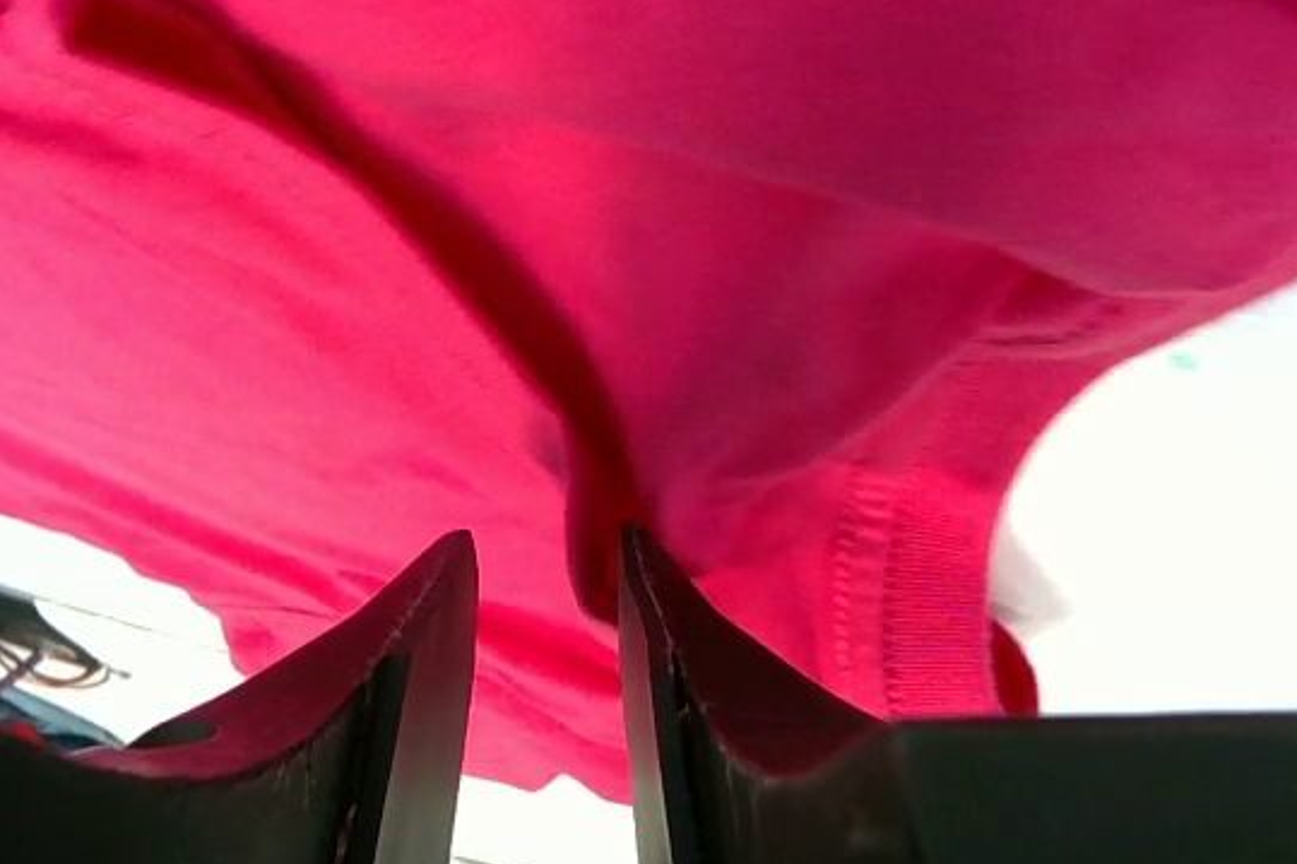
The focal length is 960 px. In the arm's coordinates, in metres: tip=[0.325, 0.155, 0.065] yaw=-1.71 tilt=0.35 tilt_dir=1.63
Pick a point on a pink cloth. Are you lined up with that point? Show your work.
Pink cloth: pixel (602, 487)
Going straight down, the gripper lands at: (598, 418)
Error right in the image ≈ 0.002 m
Error up in the image ≈ -0.016 m
Image right, in the arm's axes = (cos(yaw), sin(yaw)) = (cos(-1.71), sin(-1.71)) = (-0.139, -0.990)
Image up, in the arm's axes = (-sin(yaw), cos(yaw)) = (0.990, -0.139)
Move = error right × image right + error up × image up = 0.002 × (-0.139, -0.990) + (-0.016) × (0.990, -0.139) = (-0.016, 0.000) m
New position = tip + move = (0.325, 0.155) + (-0.016, 0.000) = (0.309, 0.155) m
Length of the move = √((-0.016)² + 0.000²) = 0.016 m
Lined up (within 0.02 m)? 0.016 < 0.02, so yes
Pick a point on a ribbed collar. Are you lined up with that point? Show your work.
Ribbed collar: pixel (925, 583)
Going straight down, the gripper lands at: (598, 418)
Error right in the image ≈ 0.060 m
Error up in the image ≈ -0.018 m
Image right, in the arm's axes = (cos(yaw), sin(yaw)) = (cos(-1.71), sin(-1.71)) = (-0.139, -0.990)
Image up, in the arm's axes = (-sin(yaw), cos(yaw)) = (0.990, -0.139)
Move = error right × image right + error up × image up = 0.060 × (-0.139, -0.990) + (-0.018) × (0.990, -0.139) = (-0.026, -0.057) m
New position = tip + move = (0.325, 0.155) + (-0.026, -0.057) = (0.299, 0.098) m
Length of the move = √((-0.026)² + (-0.057)²) = 0.063 m
Lined up (within 0.02 m)? 0.063 ≥ 0.02, so no
